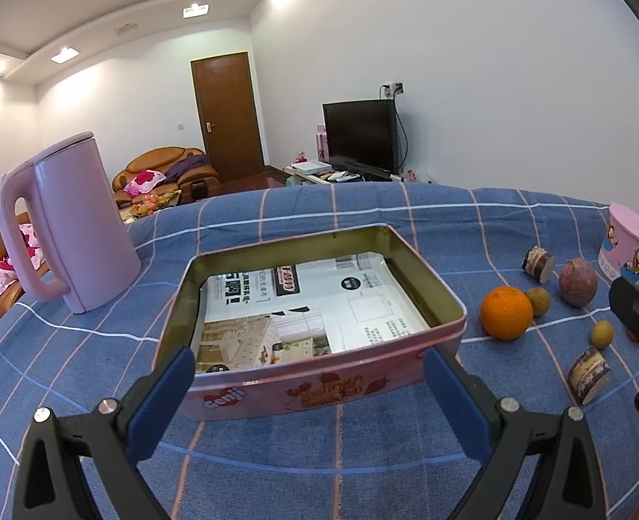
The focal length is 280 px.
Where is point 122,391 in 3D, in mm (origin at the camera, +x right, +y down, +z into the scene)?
(-157, 104, 160)

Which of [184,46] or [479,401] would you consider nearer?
[479,401]

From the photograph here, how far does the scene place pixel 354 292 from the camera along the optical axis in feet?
0.841

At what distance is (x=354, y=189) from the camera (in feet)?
1.099

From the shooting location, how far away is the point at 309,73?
7.187 feet

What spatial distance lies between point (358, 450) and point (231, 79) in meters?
4.537

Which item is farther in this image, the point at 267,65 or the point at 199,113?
the point at 199,113

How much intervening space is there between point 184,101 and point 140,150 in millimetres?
968

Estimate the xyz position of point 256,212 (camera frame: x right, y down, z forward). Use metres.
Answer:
(-0.078, -0.059, 0.334)

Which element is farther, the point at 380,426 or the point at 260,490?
the point at 380,426

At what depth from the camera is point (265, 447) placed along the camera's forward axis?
13.3 centimetres

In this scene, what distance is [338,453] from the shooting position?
0.128 meters

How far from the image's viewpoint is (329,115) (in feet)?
6.052

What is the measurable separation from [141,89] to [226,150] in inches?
67.25

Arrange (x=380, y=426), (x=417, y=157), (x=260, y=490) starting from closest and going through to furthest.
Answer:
(x=260, y=490), (x=380, y=426), (x=417, y=157)

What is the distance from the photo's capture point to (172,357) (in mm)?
87

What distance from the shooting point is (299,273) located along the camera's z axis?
0.279 metres

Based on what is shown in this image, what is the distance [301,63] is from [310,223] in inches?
106.92

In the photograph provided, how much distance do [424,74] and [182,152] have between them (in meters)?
3.192

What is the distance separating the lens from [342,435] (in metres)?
0.139

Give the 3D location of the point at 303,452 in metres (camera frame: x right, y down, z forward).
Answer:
(-0.008, 0.110, 0.130)

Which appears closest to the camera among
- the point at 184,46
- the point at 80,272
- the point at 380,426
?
the point at 380,426

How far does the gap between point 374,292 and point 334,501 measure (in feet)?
0.600
